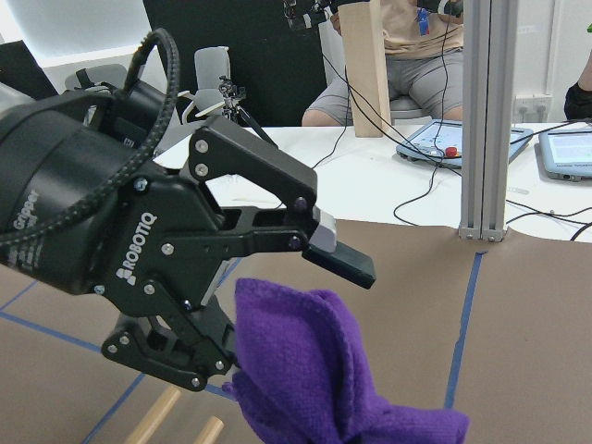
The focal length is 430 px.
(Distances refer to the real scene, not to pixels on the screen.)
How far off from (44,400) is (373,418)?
0.599m

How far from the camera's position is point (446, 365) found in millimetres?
523

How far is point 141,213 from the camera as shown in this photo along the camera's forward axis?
0.199m

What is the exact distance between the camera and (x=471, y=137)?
0.602 m

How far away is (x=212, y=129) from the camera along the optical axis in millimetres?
189

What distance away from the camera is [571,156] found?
0.991 metres

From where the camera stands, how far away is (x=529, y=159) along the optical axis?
1.067 meters

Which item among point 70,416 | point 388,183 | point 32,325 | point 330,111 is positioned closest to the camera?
point 70,416

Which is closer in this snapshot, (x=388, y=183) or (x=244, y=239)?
(x=244, y=239)

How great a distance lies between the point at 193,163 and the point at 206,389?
45.1cm

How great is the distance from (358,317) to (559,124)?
35.89 inches

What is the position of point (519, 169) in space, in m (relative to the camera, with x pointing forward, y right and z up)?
(1.037, 0.539, 0.124)

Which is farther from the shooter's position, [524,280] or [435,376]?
[524,280]

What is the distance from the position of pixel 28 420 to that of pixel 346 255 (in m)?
0.595

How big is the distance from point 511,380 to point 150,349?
43.0cm

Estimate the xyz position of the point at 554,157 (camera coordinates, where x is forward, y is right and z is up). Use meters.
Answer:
(1.002, 0.604, 0.148)

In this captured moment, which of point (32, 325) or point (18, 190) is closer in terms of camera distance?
point (18, 190)

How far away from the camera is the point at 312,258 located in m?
0.211

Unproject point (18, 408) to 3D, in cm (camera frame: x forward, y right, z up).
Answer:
(60.3, -39.4, -26.6)

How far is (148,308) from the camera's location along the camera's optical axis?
0.217m

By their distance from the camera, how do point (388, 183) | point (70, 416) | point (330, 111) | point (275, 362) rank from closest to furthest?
point (275, 362)
point (70, 416)
point (388, 183)
point (330, 111)

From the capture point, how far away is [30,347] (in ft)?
2.316

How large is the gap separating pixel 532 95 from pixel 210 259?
2529 millimetres
